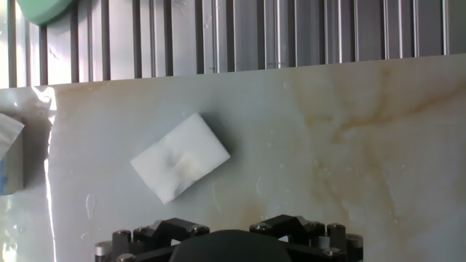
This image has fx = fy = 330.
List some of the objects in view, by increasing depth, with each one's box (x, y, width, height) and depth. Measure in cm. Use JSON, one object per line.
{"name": "tissue box", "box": [0, 132, 24, 63], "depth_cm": 39.5}
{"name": "white sponge", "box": [131, 114, 99, 90], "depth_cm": 39.7}
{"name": "metal dish rack", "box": [0, 0, 466, 88], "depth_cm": 42.3}

